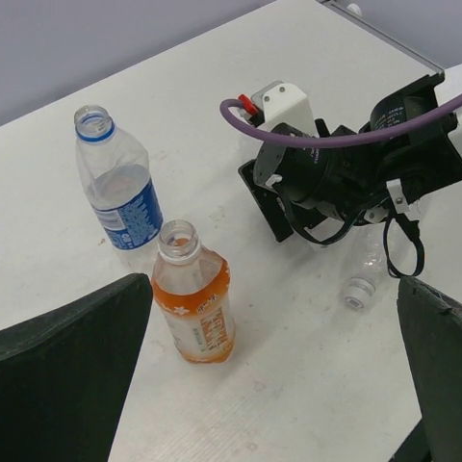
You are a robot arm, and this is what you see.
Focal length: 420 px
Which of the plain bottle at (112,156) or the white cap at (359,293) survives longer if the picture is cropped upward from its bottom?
The plain bottle.
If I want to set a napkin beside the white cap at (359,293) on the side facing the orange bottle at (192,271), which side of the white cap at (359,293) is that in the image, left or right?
Left.
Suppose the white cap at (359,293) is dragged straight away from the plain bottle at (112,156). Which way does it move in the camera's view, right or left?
Right.
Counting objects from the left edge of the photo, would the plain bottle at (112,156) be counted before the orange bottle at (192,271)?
Yes.
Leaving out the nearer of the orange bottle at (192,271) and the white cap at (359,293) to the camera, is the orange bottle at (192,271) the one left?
No.
